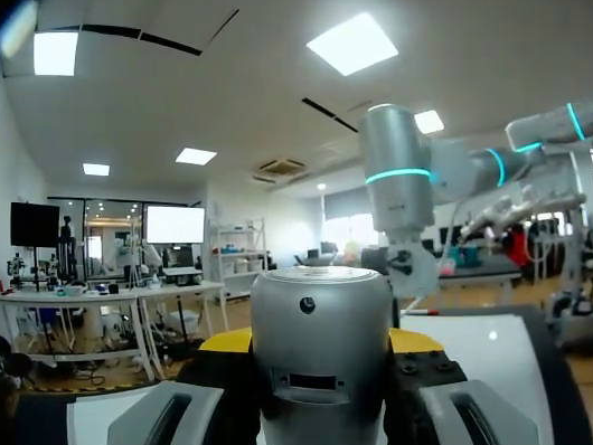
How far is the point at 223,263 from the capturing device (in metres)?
4.728

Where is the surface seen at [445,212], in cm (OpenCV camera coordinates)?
(317.3, -22.3, 435.0)

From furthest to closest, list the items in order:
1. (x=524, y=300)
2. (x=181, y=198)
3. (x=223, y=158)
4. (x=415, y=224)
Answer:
1. (x=181, y=198)
2. (x=223, y=158)
3. (x=524, y=300)
4. (x=415, y=224)

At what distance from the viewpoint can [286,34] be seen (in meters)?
1.452

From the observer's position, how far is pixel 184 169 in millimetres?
4154

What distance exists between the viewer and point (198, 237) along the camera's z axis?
2.277 metres

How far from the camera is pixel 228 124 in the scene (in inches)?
111.21

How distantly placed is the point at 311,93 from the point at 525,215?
90.57 inches

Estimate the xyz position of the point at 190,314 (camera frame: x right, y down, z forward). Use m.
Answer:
(-1.357, 1.133, 2.613)

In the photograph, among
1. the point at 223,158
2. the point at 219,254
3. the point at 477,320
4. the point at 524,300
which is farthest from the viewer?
the point at 219,254

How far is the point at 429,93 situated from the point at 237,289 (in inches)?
196.62

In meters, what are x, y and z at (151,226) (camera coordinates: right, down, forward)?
(-1.384, 0.028, 1.953)

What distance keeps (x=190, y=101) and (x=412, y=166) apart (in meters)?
2.664

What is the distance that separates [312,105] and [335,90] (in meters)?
0.354

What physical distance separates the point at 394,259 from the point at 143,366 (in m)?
2.238

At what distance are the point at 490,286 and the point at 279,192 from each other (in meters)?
5.071

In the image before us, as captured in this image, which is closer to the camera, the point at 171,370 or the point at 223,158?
the point at 171,370

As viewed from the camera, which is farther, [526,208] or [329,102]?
[329,102]

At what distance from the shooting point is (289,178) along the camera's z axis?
210.92 inches

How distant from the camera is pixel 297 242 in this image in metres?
6.267

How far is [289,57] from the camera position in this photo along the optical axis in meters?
1.741

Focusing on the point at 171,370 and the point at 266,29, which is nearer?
the point at 266,29

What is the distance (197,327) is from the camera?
8.766 ft
